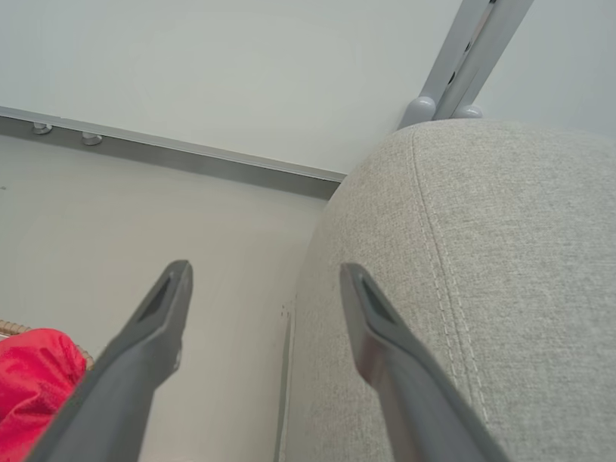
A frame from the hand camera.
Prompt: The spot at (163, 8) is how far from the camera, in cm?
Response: 53.6 cm

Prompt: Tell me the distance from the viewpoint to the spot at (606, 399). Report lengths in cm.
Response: 14.8 cm

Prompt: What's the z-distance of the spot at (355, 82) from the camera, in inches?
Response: 23.6 in

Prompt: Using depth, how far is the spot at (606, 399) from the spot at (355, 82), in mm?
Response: 537 mm

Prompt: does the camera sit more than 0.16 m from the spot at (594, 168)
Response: yes

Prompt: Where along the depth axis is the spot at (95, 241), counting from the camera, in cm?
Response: 57.9 cm

